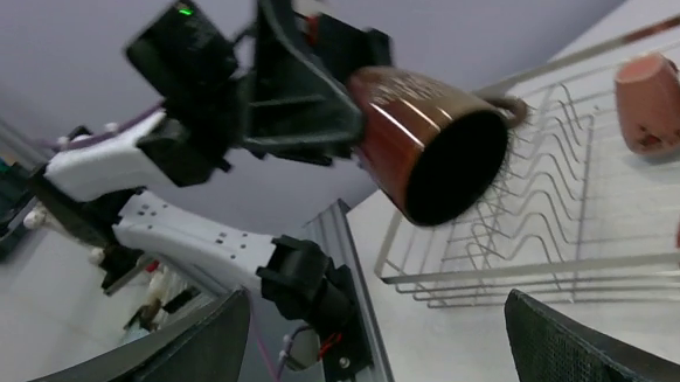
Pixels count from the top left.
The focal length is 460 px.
[request] If a sheet slid horizontally across the camera's lens and covered the brown mug @ (435,129) before the pink mug @ (656,117), which side did it come in from, left or right?
[reply] left
[request] If the pink mug @ (656,117) were pushed sideways until it fit snugly against the brown mug @ (435,129), which way would it travel in the photo, left or right?
[reply] left
[request] A laser rangefinder at the camera fires one pulse that strikes both the pink mug @ (656,117) and the brown mug @ (435,129). Does the reflection off the pink mug @ (656,117) come back later?
[reply] yes
